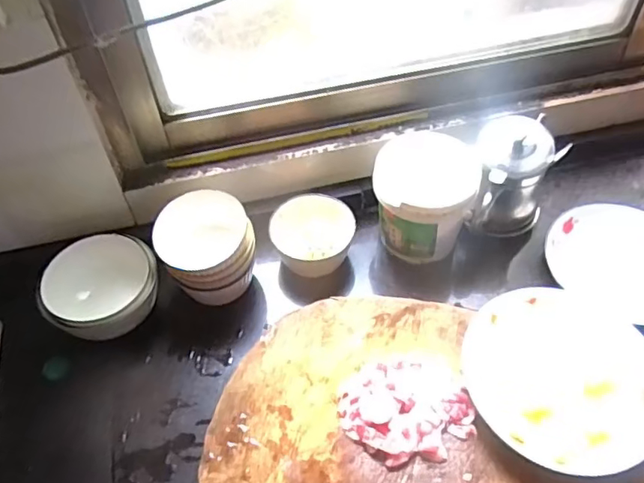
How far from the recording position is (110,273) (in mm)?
709

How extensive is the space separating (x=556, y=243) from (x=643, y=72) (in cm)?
29.1

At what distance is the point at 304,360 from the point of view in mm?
584

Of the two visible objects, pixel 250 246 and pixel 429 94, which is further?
pixel 429 94

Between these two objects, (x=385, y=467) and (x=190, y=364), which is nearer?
(x=385, y=467)

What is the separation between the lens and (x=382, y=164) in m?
0.685

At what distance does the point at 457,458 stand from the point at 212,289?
327 mm

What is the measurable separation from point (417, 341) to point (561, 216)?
0.305 meters

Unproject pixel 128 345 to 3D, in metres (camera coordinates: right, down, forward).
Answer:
(-0.234, 0.126, 0.674)

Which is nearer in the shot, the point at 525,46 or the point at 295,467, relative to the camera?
the point at 295,467

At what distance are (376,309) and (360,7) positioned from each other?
2.016 ft

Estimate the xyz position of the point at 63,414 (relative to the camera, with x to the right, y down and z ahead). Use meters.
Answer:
(-0.293, 0.196, 0.630)

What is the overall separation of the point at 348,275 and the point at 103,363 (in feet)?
1.108

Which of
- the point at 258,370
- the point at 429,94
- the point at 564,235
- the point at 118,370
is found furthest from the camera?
the point at 429,94

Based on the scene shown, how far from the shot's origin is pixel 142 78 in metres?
0.639

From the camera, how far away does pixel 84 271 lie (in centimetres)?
69.0

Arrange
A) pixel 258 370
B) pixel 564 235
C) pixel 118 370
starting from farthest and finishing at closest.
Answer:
1. pixel 564 235
2. pixel 118 370
3. pixel 258 370

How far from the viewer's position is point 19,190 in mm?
680

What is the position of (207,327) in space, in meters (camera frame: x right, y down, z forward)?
(-0.142, 0.107, 0.690)

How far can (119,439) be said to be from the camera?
2.021 ft

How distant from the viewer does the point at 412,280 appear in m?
0.768

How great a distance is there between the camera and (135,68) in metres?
0.626

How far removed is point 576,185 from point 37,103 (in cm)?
73.8
